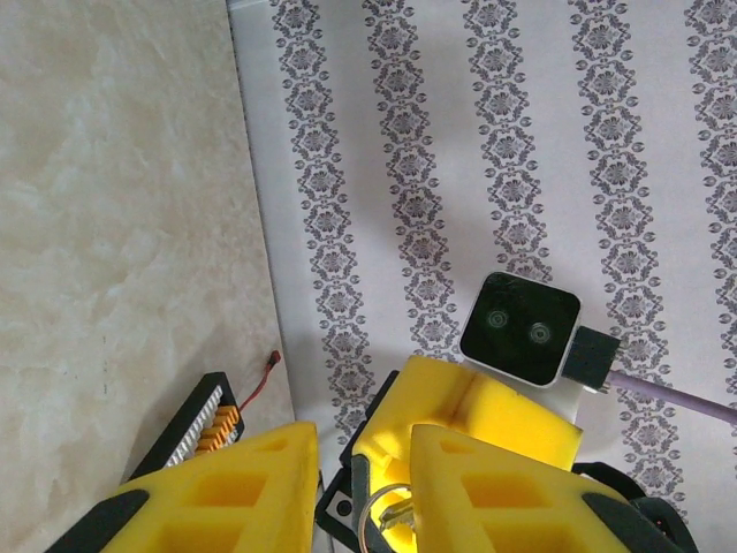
Measured point to point, the padlock near (397, 515) and the spot at (184, 454) are 27.3 cm apart.
By my estimate, the padlock near (397, 515) is 11.8 cm from the camera.
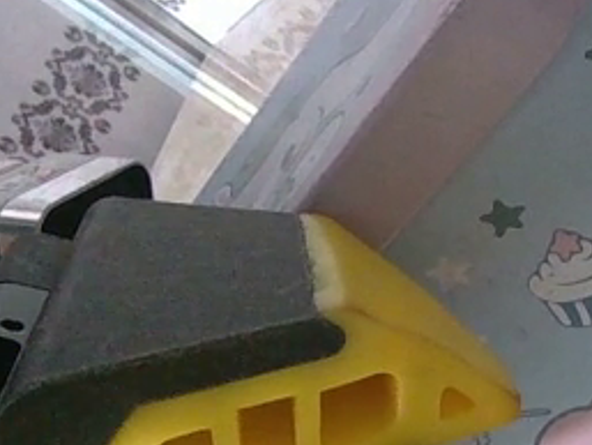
Measured point to point, the spot at (420, 231) and the spot at (190, 5) are 68.1 cm apart.
By my estimate, the spot at (162, 17) is 81.8 cm from the camera.
